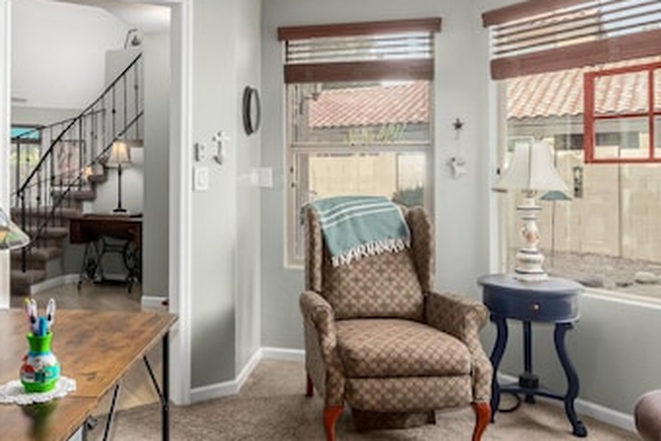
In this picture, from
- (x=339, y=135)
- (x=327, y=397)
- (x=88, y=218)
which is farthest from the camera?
(x=88, y=218)

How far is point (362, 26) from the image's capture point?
392 cm

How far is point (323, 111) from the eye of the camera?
13.5 feet

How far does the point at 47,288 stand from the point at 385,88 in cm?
430

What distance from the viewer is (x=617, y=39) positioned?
10.9ft

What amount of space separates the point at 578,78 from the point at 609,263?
102 cm

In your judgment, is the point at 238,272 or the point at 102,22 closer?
the point at 238,272

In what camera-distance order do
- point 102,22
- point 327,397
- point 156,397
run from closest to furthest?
point 327,397, point 156,397, point 102,22

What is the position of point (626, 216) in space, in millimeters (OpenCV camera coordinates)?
(1530, -37, 3481)

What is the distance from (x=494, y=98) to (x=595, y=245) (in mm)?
1031

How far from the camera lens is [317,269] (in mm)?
3276

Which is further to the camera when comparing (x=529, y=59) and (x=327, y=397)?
(x=529, y=59)

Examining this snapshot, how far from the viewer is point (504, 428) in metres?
3.25

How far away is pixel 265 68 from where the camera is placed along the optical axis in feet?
13.3

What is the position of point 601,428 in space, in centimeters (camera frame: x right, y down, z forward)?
(131, 101, 334)

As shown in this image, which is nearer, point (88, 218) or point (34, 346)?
point (34, 346)

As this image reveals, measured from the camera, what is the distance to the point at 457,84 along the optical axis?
3.94 metres

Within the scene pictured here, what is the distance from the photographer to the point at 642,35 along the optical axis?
10.6 feet

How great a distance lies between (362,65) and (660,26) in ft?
5.25

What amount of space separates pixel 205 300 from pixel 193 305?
0.27 ft

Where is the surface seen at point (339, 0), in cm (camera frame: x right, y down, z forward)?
(5, -146, 395)

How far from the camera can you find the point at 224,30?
3352 mm

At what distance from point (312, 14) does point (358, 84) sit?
565mm
